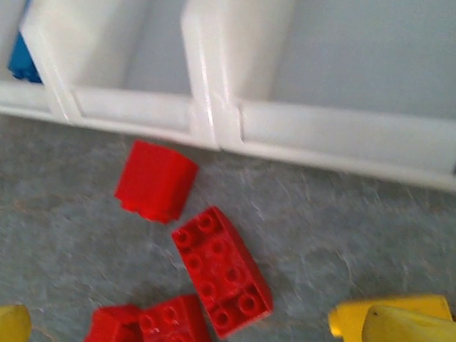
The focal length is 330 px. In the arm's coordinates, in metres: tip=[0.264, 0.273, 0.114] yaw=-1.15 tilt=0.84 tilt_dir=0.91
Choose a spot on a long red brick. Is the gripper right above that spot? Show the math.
Long red brick: pixel (222, 270)
Going straight down, the gripper lands at: (275, 306)
Error right in the picture: about -0.025 m
Error up in the picture: about 0.018 m
Picture right, in the arm's axes = (cos(yaw), sin(yaw)) = (cos(-1.15), sin(-1.15)) = (0.408, -0.913)
Picture up, in the arm's axes = (-sin(yaw), cos(yaw)) = (0.913, 0.408)
Move = error right * picture right + error up * picture up = -0.025 * (0.408, -0.913) + 0.018 * (0.913, 0.408) = (0.006, 0.030) m
New position = tip + move = (0.264, 0.273) + (0.006, 0.030) = (0.270, 0.303) m
Length of the move = sqrt(0.006^2 + 0.030^2) = 0.031 m
Lined up (within 0.02 m)? 0.031 >= 0.02, so no
